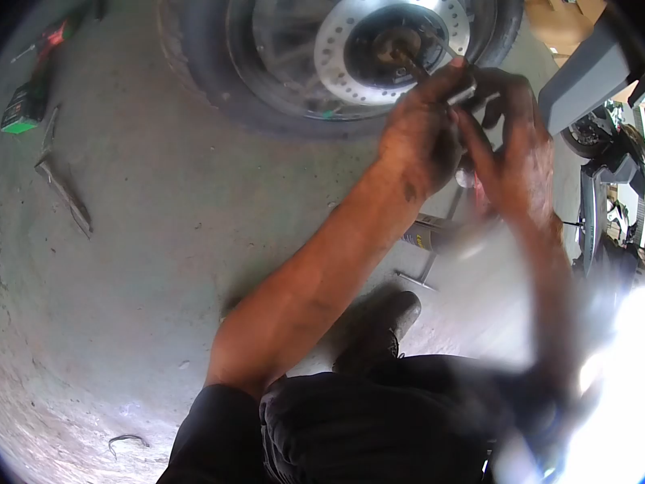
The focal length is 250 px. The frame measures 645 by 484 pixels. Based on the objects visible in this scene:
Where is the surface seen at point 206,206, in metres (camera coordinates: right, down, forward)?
(-0.193, -0.061, 0.380)

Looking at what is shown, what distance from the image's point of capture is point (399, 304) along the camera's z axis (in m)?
0.56

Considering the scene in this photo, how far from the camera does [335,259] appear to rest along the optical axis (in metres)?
0.19

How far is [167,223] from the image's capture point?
14.04 inches

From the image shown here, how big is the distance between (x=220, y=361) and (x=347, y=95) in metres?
0.30

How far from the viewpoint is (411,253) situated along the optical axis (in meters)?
0.61

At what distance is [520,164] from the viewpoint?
129 millimetres

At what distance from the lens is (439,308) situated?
2.236 feet

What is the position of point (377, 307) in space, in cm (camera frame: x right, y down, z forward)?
(13.1, 15.5, 56.5)

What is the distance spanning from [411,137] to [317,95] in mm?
196

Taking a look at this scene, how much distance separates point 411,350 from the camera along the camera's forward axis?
0.70m

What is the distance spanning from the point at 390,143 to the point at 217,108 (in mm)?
201

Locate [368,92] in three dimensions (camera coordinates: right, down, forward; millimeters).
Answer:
(53, -174, 246)

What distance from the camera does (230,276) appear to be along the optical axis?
0.42 metres

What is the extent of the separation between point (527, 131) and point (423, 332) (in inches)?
27.91

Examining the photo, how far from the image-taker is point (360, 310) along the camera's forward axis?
1.887ft
